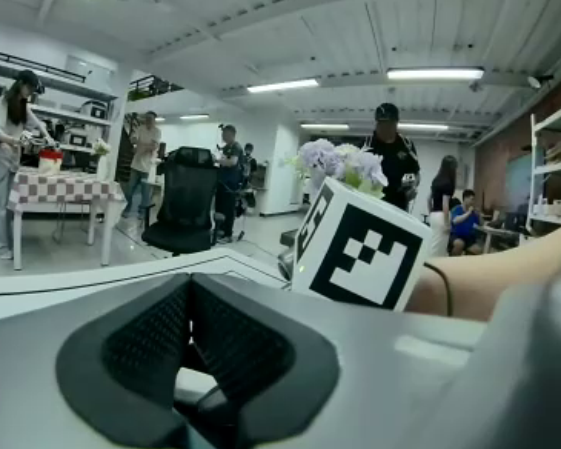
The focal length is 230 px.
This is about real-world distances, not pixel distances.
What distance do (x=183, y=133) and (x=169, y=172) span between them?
369.6cm

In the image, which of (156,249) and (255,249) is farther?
(255,249)

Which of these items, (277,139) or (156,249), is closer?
(156,249)

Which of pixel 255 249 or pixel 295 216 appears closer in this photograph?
pixel 255 249

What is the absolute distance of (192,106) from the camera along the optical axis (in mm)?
4357

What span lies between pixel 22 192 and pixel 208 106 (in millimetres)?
4297

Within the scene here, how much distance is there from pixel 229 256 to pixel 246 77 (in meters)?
4.235

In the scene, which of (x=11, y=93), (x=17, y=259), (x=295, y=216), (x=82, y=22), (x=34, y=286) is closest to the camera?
(x=34, y=286)

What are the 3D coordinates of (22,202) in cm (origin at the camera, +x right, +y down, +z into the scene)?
(-165.1, -3.3, 91.3)

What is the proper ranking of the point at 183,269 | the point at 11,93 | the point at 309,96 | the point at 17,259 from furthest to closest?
the point at 309,96 → the point at 17,259 → the point at 11,93 → the point at 183,269

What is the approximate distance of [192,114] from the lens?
451.1cm

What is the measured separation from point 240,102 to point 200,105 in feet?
3.003

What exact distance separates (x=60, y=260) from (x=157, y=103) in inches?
169.19

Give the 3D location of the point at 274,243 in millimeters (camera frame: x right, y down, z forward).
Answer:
(-88, 296, 3725)

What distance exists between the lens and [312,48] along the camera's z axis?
2.762 meters

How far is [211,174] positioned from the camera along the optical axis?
1848mm

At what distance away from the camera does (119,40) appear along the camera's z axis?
2.228 m

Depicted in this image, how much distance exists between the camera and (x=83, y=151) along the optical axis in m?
2.225

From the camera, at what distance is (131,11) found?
5.353 ft

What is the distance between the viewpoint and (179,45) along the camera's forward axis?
2.453 meters

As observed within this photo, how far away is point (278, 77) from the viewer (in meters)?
3.791

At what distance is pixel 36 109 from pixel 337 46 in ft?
13.001

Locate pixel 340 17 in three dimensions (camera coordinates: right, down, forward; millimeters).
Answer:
(872, -2194, 2062)
